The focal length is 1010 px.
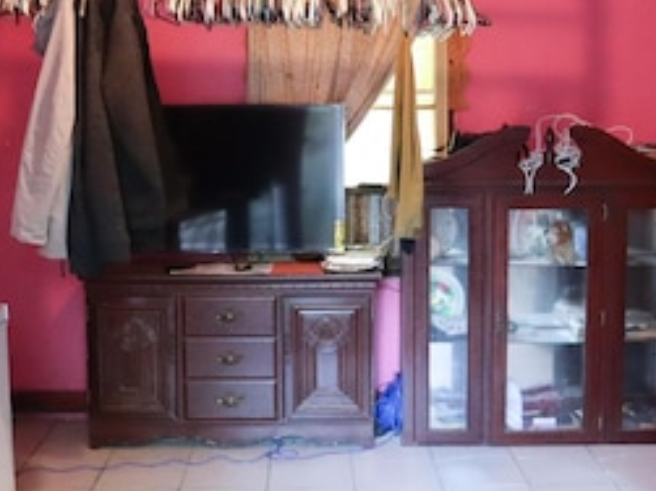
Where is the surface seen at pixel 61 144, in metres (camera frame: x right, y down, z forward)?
(-0.75, -0.28, 2.87)

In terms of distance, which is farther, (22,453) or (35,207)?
(22,453)

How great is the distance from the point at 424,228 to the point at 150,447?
1393 millimetres

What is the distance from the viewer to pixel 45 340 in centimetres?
439

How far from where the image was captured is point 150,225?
2.95m

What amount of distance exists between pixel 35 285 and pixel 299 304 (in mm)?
1232

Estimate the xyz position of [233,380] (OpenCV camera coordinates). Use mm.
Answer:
(-367, 526, 3935)

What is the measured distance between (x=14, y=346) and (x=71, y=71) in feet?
6.29

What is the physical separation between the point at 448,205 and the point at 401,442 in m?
0.97

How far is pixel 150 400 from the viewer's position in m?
3.94

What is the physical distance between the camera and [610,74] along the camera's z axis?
14.2ft

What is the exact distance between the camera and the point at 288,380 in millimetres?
3935

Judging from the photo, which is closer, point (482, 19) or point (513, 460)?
point (482, 19)

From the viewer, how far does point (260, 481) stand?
365 centimetres

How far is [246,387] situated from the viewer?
3.94 metres

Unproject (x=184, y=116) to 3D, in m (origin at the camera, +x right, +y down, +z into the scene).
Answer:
(-0.56, -0.50, 3.95)

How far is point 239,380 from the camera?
12.9 feet

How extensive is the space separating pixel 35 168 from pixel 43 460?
1438 mm

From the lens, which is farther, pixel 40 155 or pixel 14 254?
pixel 14 254

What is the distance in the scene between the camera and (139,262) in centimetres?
414

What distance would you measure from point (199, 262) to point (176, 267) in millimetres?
105
